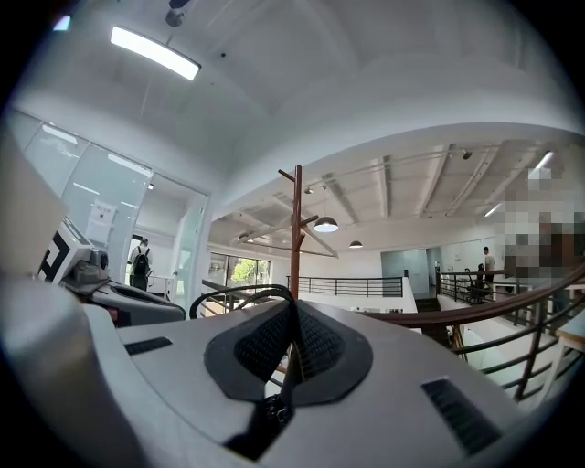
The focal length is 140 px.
The camera's distance to pixel [404, 207] comes out to 4.34 meters.
Of the coat rack at [296, 228] and pixel [260, 108], nearest the camera position is the coat rack at [296, 228].
Between pixel [390, 234] and pixel [296, 113], the object deeper in the scene is pixel [390, 234].
Pixel [238, 260] sits 6.24 meters from the camera.
The coat rack at [296, 228] lies at a distance from pixel [260, 108] of about 2.43 meters.
A string stretched from pixel [332, 207] to pixel [296, 113] would measure 3.46 meters.
Looking through the camera, pixel [332, 207] is about 4.76 meters away.
